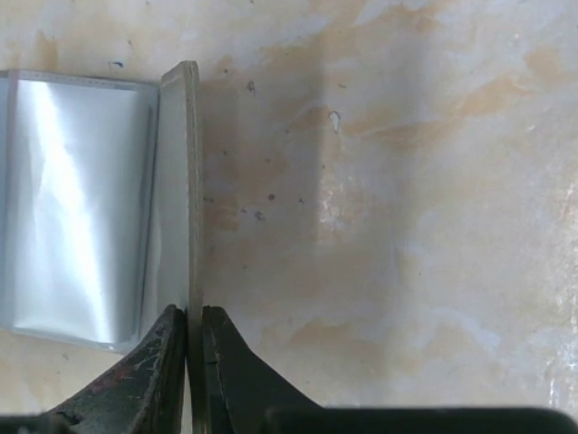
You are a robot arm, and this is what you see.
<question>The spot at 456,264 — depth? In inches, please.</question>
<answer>roughly 6.5 inches</answer>
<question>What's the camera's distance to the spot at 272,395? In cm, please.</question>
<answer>roughly 8.4 centimetres</answer>
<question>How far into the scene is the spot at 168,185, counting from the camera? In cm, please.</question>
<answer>roughly 17.6 centimetres</answer>
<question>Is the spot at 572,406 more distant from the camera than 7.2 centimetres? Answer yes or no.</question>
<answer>yes</answer>
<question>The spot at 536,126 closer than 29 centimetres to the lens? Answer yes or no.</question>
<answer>yes</answer>
